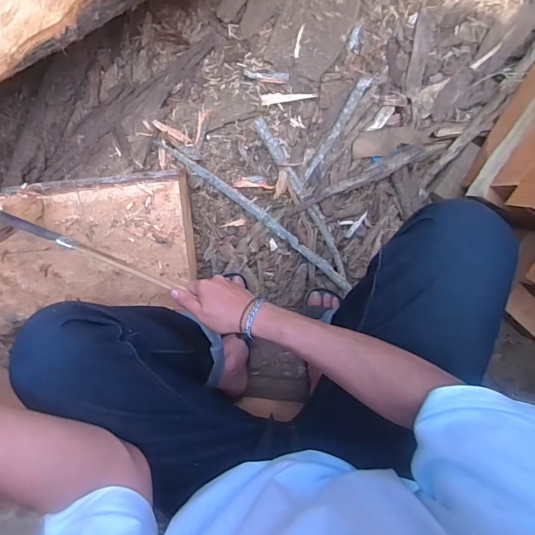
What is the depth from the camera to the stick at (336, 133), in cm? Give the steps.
Edges: (370, 76), (303, 181)
Physical size across the line of sight ≈ 26.9 cm
Apparent size = √((370 − 303)² + (181 − 76)²) = 125 px
Focal length ≈ 390 px
Depth = focal length × physical size / apparent size = 390 × 26.9 / 125 = 83.9 cm
